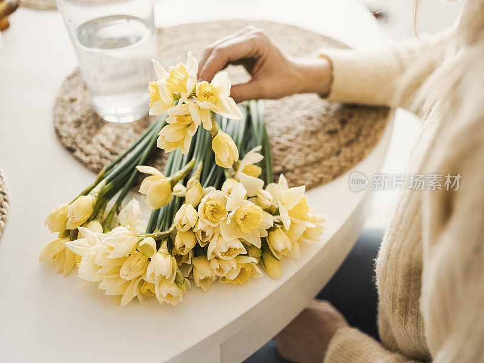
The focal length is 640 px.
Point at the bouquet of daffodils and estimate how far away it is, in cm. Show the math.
Pixel: (184, 201)
Edges: (65, 274), (268, 146)
Size in pixels = √((268 − 65)² + (274 − 146)²) = 240 px
True size ≈ 21.1 cm
Depth = focal length × true size / size in pixels = 640 × 21.1 / 240 = 56.3 cm
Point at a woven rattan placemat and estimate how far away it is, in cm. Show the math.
Pixel: (288, 120)
Edges: (56, 103), (385, 120)
Size in pixels = √((385 − 56)² + (120 − 103)²) = 329 px
True size ≈ 36.9 cm
Depth = focal length × true size / size in pixels = 640 × 36.9 / 329 = 71.8 cm
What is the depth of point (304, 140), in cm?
70.3
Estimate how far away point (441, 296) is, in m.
0.471
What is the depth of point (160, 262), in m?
0.534
